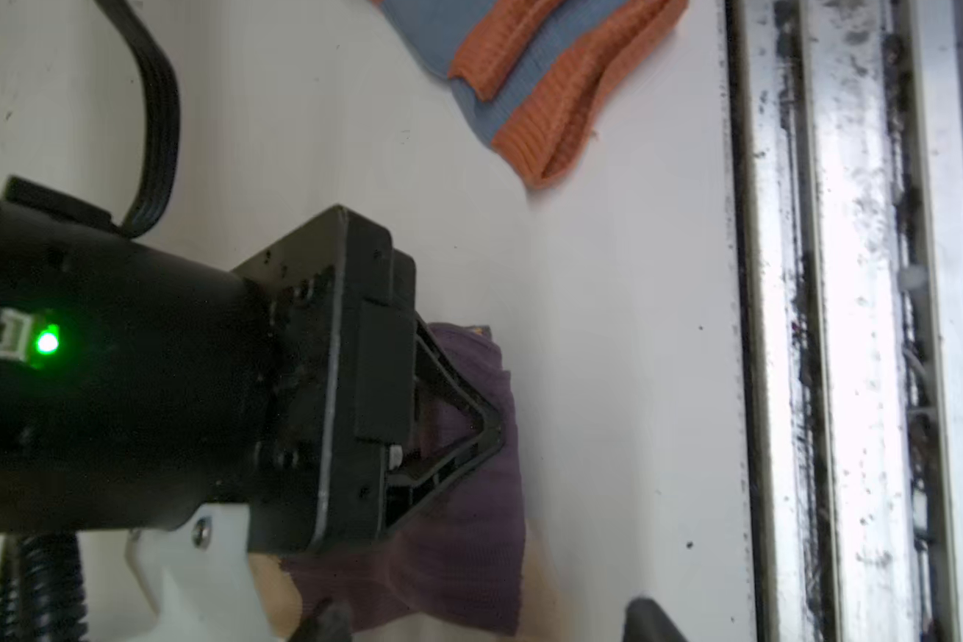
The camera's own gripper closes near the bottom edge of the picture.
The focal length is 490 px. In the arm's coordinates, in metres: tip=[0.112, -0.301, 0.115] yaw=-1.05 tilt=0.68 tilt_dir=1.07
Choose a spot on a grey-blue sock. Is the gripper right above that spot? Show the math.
Grey-blue sock: pixel (472, 6)
Spot straight below the gripper: (591, 513)
Offset right in the image ≈ -0.042 m
Offset up in the image ≈ 0.197 m
Image right, in the arm's axes = (cos(yaw), sin(yaw)) = (cos(-1.05), sin(-1.05)) = (0.498, -0.867)
Image up, in the arm's axes = (-sin(yaw), cos(yaw)) = (0.867, 0.498)
Move = offset right × image right + offset up × image up = -0.042 × (0.498, -0.867) + 0.197 × (0.867, 0.498) = (0.150, 0.135) m
New position = tip + move = (0.112, -0.301) + (0.150, 0.135) = (0.262, -0.166) m
Distance to move = √(0.150² + 0.135²) = 0.202 m
Lined up (within 0.02 m)? 0.202 ≥ 0.02, so no
